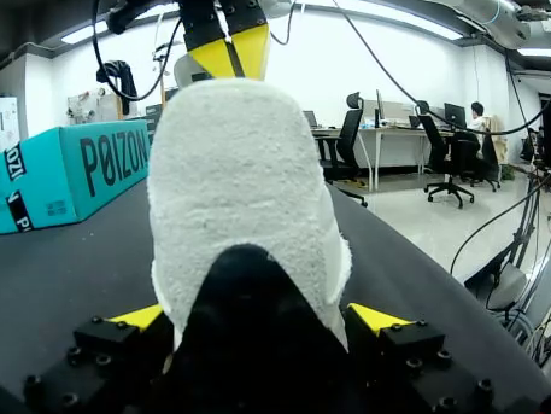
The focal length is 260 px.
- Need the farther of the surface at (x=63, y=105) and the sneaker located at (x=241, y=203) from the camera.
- It would be the surface at (x=63, y=105).
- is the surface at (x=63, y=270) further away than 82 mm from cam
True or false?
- True
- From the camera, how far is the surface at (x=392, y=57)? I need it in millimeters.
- 2971 mm or so.
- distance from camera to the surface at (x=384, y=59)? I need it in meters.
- 2.972 m from the camera.
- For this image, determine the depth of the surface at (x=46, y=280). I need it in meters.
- The depth is 0.164 m.
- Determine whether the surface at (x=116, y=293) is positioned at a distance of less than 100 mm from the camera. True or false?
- False
